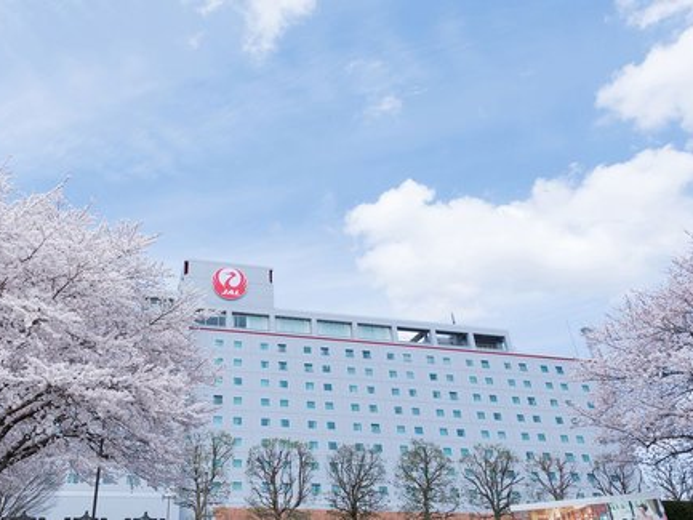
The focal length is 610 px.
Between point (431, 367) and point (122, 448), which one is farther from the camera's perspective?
point (431, 367)

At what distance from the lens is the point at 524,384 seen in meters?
66.5

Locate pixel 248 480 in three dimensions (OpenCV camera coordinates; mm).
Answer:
(-8157, 18159, 49332)

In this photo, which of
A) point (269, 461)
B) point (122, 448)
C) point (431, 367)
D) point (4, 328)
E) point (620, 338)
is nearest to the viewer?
point (4, 328)

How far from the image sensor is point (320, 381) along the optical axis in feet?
192

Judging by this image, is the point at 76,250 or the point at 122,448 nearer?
the point at 76,250

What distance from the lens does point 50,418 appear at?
11.7m

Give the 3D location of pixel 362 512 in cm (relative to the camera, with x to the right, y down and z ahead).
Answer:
(94, 1820, 4442)

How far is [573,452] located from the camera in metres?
64.1

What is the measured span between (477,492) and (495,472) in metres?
4.24

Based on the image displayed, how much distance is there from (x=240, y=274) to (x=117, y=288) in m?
49.6

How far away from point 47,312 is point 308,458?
4095 cm

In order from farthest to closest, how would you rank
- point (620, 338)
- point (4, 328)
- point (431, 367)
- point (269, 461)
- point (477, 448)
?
point (431, 367)
point (477, 448)
point (269, 461)
point (620, 338)
point (4, 328)

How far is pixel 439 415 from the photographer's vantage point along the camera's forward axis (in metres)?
61.0

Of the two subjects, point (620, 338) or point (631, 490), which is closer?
point (620, 338)

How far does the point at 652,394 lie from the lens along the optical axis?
62.8 ft

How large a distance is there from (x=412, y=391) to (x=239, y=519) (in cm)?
2150

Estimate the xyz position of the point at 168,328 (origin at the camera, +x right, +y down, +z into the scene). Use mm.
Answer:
(-4402, 1701, 14519)

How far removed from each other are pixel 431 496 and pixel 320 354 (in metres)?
17.8

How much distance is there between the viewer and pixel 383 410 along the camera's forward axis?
59373 millimetres

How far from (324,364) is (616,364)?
41.9m

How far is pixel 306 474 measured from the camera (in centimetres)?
5007

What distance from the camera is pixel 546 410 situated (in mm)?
65694
